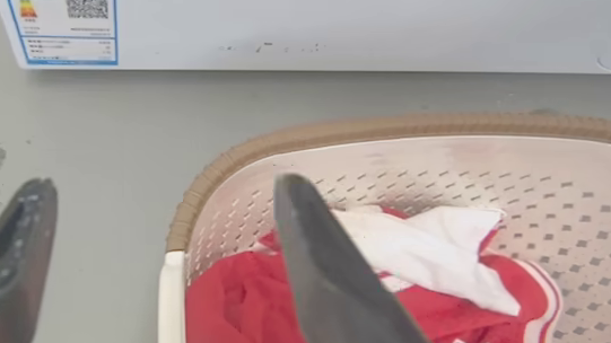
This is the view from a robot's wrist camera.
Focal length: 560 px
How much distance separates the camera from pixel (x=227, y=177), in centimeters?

Looks like 27.3 cm.

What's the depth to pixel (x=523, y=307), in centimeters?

40.0 cm from the camera.

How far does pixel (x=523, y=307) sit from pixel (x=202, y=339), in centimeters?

Approximately 21.3 cm.

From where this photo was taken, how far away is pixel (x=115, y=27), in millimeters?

It's roughly 364 mm from the lens.

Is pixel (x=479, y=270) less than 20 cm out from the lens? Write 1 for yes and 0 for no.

0

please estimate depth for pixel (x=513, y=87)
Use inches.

20.9 in.

